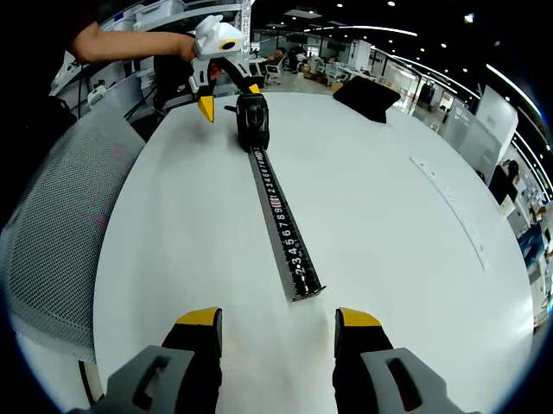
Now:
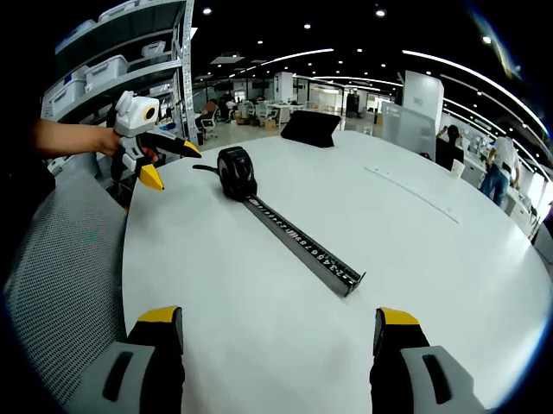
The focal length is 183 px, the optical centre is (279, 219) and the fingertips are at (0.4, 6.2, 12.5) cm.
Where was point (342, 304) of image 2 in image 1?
[288, 309]
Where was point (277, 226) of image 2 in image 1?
[265, 189]
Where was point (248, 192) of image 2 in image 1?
[258, 144]
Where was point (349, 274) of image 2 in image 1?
[310, 278]
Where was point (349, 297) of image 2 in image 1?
[296, 304]
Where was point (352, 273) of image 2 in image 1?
[314, 279]
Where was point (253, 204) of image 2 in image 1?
[256, 158]
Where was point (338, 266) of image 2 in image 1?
[302, 262]
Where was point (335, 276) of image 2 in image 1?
[291, 273]
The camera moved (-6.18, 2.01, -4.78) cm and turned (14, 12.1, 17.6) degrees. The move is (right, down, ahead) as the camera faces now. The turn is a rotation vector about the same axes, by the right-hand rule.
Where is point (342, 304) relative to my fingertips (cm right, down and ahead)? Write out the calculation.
Match in image 1: (288, 309)
Lens distortion: large, but it mostly cancels out here
Without the rotation = (288, 309) rotated by (-14, -12.1, -17.6) degrees = (287, 370)
Disparity in y = 370 − 304 = 66 px
Pixels from centre = 370 − 219 = 151 px
Depth = (focal length × move down − pixels from centre × move ahead) ÷ disparity = (183 × 2.01 − 151 × (-4.78)) ÷ 66 = (367.83 − (-721.78)) ÷ 66 = 1089.61 ÷ 66 = 16.5 cm
Right of the camera ≈ 6.4 cm
Down from the camera ≈ 8.7 cm
From the fingertips = (right, down, depth) − fingertips = (6.4, 8.7, 16.5) − (0.4, 6.2, 12.5) = (6.0, 2.5, 4.0) cm
Would closing now pinch that exact spot? no
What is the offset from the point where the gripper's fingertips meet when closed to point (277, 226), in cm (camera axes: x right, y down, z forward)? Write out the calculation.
Match in image 1: (265, 189)
Lens distortion: small
Without the rotation = (265, 189) rotated by (-14, -12.1, -17.6) degrees = (224, 245)
Disparity in x = 224 − 277 = -53 px
Pixels from centre = 224 − 279 = -55 px
Depth = (focal length × move right − pixels from centre × move ahead) ÷ disparity = (183 × (-6.18) − (-55) × (-4.78)) ÷ (-53) = (-1130.94 − 262.9) ÷ (-53) = -1393.84 ÷ (-53) = 26.3 cm
Right of the camera = (x − centre x) × depth ÷ focal length = (277 − 279) × 26.3 ÷ 183 = -0.3 cm
Down from the camera = (y − centre y) × depth ÷ focal length = (226 − 219) × 26.3 ÷ 183 = 1.0 cm
From the fingertips = (right, down, depth) − fingertips = (-0.3, 1.0, 26.3) − (0.4, 6.2, 12.5) = (-0.7, -5.2, 13.8) cm
Would closing now pinch that exact spot? no
